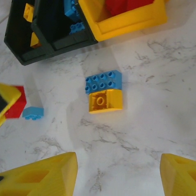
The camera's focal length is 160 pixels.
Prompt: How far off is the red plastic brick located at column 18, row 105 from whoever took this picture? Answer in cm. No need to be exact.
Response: 23 cm.

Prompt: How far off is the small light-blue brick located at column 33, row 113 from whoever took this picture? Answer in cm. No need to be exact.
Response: 35 cm.

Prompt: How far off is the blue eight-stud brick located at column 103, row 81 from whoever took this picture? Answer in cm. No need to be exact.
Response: 26 cm.

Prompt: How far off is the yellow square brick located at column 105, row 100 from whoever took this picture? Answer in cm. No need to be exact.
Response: 26 cm.

